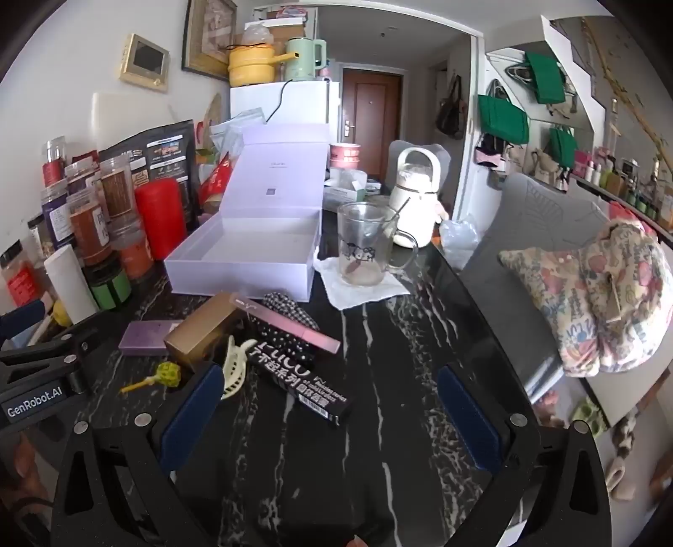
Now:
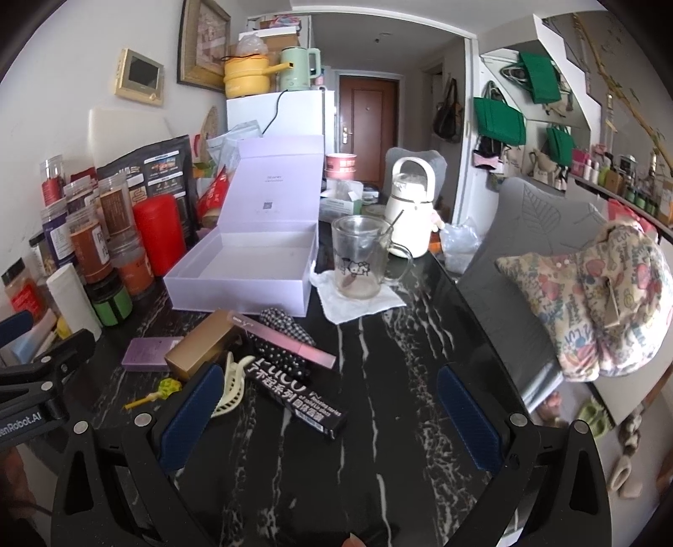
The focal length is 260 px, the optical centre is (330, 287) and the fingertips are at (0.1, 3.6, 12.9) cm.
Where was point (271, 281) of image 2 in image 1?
[275, 264]
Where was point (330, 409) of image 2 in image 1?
[335, 394]
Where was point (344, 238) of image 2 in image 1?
[350, 224]
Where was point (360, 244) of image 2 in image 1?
[364, 231]
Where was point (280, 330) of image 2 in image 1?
[284, 314]
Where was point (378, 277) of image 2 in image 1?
[382, 264]
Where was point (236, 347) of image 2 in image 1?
[238, 331]
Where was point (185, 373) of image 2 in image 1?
[184, 356]
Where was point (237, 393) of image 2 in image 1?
[239, 377]
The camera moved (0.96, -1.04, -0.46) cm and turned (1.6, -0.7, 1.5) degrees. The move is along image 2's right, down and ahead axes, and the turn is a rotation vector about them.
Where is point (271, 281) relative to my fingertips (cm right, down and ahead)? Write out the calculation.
Same point in image 1: (275, 264)
Lens distortion: small
Corrected for the turn = (275, 264) rotated by (-1.6, 0.7, -1.5) degrees = (278, 273)
Parallax in y = 273 − 281 = -8 px, too small to triangulate
Depth by eye ≈ 32.9 cm
Right of the camera ≈ -7.7 cm
Down from the camera ≈ -0.8 cm
Offset = (right, down, depth) − fingertips = (-7.7, -0.8, 32.9) − (0.1, 3.6, 12.9) = (-7.8, -4.4, 20.0) cm
Between the fingers? no
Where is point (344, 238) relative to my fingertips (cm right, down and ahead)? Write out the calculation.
Same point in image 1: (350, 224)
Lens distortion: small
Corrected for the turn = (350, 224) rotated by (-1.6, 0.7, -1.5) degrees = (352, 231)
Parallax in x = 352 − 344 = 8 px, too small to triangulate
Depth by eye ≈ 33.2 cm
Right of the camera = (x − centre x) × depth ÷ focal length = (344 − 330) × 33.2 ÷ 260 = 1.8 cm
Down from the camera = (y − centre y) × depth ÷ focal length = (238 − 287) × 33.2 ÷ 260 = -6.3 cm
Offset = (right, down, depth) − fingertips = (1.8, -6.3, 33.2) − (0.1, 3.6, 12.9) = (1.7, -9.9, 20.3) cm
Between the fingers? no
